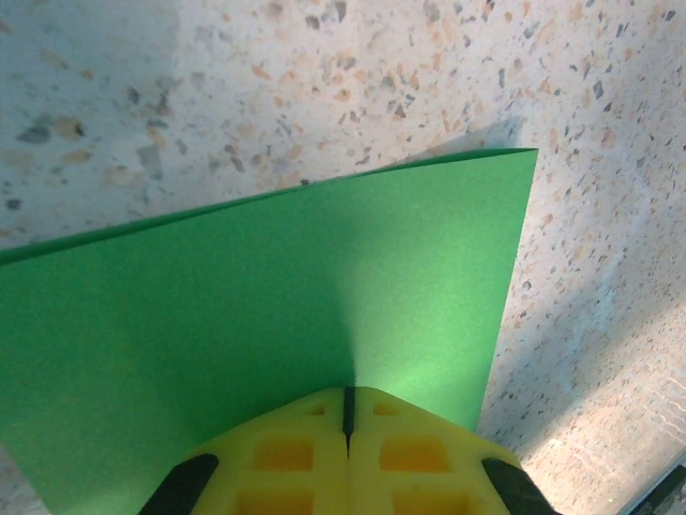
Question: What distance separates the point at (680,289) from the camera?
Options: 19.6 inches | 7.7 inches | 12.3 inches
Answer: 7.7 inches

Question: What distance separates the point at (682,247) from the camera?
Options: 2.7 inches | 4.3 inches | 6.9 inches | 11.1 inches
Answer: 6.9 inches

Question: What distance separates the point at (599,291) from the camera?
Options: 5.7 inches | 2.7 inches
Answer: 5.7 inches

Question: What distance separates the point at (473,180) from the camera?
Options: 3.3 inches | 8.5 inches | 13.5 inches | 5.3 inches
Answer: 3.3 inches

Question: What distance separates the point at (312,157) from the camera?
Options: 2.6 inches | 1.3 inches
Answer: 2.6 inches

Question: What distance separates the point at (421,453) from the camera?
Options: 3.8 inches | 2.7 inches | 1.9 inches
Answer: 2.7 inches

